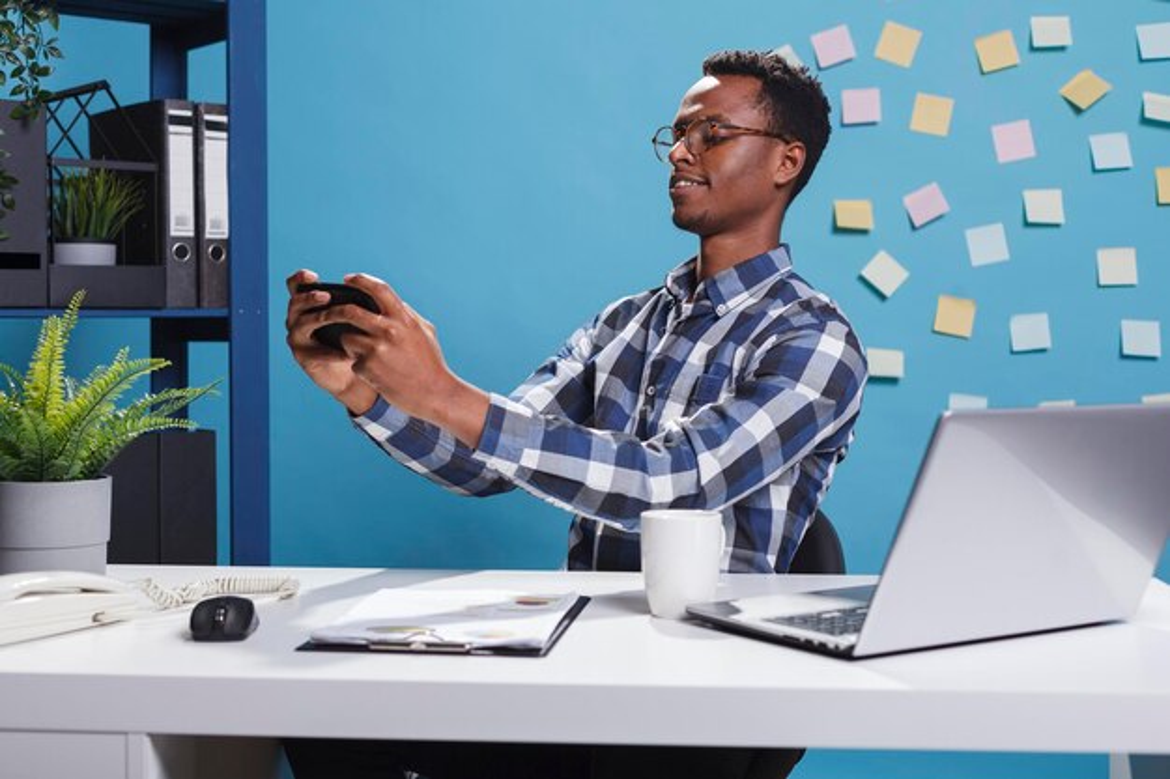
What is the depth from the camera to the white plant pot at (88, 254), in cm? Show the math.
Opposite edges: (53, 254), (116, 254)
True size parallel to the image plane ≈ 9.6 cm
Size in the image = 116 - 53 = 63 px
Focal length ≈ 1490 px
Depth = focal length × true size / size in the image = 1490 × 9.6 / 63 = 227.0 cm
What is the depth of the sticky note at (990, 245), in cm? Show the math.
Opposite edges: (967, 250), (1007, 241)
True size parallel to the image plane ≈ 8.0 cm
Size in the image = √((1007 - 967)² + (250 - 241)²) = 41 px
Depth = focal length × true size / size in the image = 1490 × 8.0 / 41 = 290.7 cm
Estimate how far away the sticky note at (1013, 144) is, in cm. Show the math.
Opposite edges: (993, 145), (1033, 137)
True size parallel to the image plane ≈ 7.9 cm
Size in the image = √((1033 - 993)² + (145 - 137)²) = 41 px
Depth = focal length × true size / size in the image = 1490 × 7.9 / 41 = 287.1 cm
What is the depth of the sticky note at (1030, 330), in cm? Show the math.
Opposite edges: (1009, 333), (1051, 333)
True size parallel to the image plane ≈ 8.1 cm
Size in the image = 1051 - 1009 = 42 px
Depth = focal length × true size / size in the image = 1490 × 8.1 / 42 = 287.4 cm
